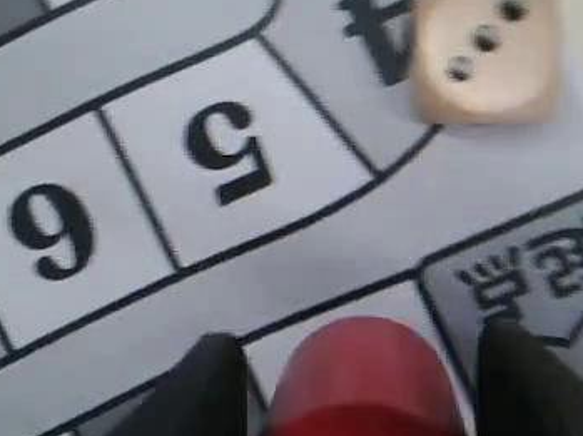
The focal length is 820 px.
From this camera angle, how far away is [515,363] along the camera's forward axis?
10.0 cm

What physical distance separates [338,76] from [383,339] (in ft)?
0.251

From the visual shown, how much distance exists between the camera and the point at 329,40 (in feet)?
0.645

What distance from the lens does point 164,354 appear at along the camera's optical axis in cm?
20.7

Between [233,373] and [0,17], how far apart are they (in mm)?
135

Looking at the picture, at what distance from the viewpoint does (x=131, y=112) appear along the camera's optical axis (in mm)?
203

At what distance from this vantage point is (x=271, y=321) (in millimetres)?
203

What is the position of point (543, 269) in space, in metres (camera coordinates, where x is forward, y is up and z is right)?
(0.195, -0.012, 0.060)

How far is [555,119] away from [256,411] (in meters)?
0.101

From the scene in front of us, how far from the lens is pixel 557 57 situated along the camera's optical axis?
0.163m

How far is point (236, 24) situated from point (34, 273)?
0.079 m

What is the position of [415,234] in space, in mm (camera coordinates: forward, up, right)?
(198, -4, 30)

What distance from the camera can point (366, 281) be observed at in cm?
20.0

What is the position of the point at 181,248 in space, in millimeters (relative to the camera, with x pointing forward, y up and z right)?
(204, -7, -27)

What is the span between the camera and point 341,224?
200 mm

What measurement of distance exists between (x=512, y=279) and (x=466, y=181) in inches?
1.02

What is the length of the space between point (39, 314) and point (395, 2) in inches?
4.58

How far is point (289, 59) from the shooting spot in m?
0.198
